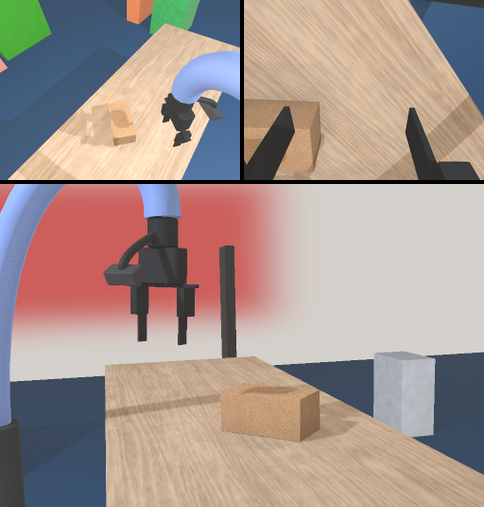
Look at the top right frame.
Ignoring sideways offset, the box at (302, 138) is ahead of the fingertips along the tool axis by 3.6 in.
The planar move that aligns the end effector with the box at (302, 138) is 3.0 in to the left and 4.3 in down.
